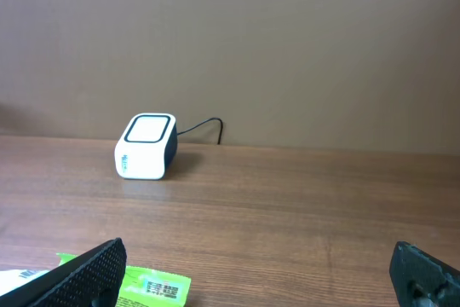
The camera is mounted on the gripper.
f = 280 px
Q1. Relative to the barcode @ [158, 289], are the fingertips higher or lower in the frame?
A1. higher

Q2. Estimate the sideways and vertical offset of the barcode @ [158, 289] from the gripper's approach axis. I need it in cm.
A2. 9.7 to the left, then 16.0 down

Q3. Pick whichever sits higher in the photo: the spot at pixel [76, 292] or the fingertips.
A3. the fingertips

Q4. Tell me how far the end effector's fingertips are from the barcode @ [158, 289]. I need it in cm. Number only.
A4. 21.9

